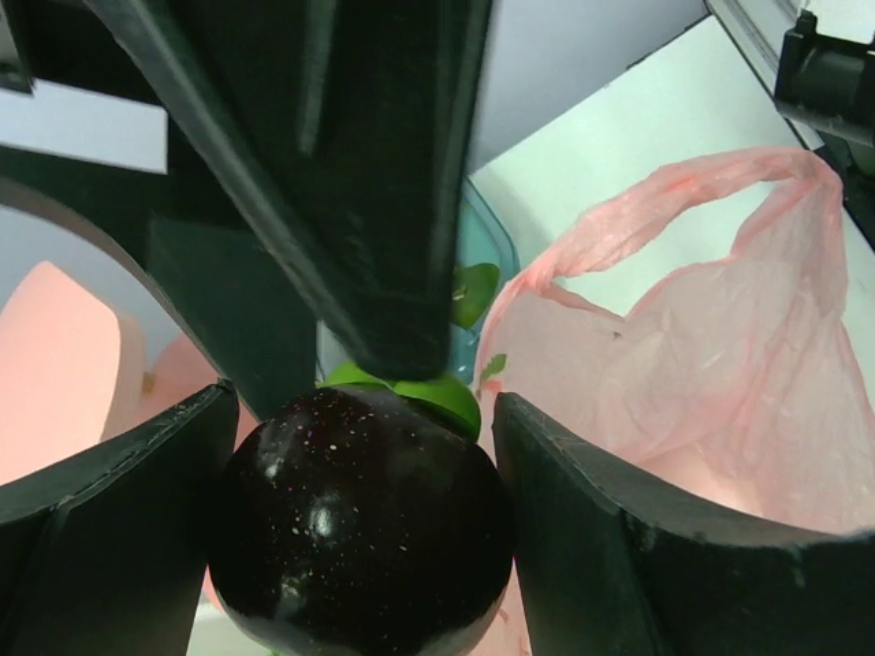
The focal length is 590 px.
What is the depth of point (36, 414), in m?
0.39
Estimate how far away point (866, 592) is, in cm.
3.8
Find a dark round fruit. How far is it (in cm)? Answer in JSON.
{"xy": [360, 548], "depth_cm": 10.0}
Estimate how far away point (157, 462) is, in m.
0.10
